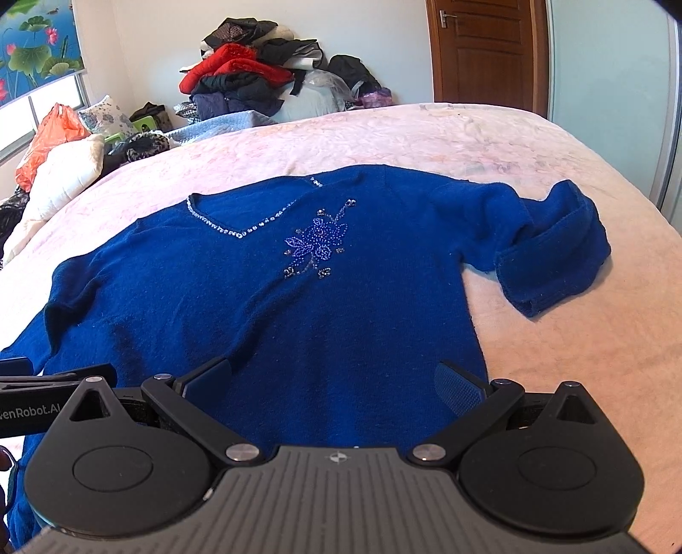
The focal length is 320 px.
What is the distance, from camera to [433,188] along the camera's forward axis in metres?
0.334

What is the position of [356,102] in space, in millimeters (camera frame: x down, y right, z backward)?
(-1232, 131, -1887)

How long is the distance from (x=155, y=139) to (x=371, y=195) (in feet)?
2.816

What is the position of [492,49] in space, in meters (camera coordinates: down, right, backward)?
(-1.756, 1.159, -1.665)

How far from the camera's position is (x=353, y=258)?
0.274 meters

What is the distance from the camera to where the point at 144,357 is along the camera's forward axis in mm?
223

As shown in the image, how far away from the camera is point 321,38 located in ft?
6.048

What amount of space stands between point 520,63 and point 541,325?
2602mm

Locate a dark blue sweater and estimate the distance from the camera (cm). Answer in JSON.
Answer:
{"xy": [273, 307], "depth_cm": 24.3}

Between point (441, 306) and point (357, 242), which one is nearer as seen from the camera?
point (441, 306)

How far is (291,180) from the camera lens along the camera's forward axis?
16.03 inches

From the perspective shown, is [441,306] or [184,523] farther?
[441,306]

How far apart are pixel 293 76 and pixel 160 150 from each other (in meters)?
1.310

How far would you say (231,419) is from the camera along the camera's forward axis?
17.6cm

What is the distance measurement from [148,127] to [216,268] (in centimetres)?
265.5

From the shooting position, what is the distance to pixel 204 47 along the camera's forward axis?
161.4 centimetres

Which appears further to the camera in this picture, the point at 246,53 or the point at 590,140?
the point at 246,53

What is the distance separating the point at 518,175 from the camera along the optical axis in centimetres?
35.5

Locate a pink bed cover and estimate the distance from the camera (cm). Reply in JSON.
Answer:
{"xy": [426, 136], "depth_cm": 50.3}
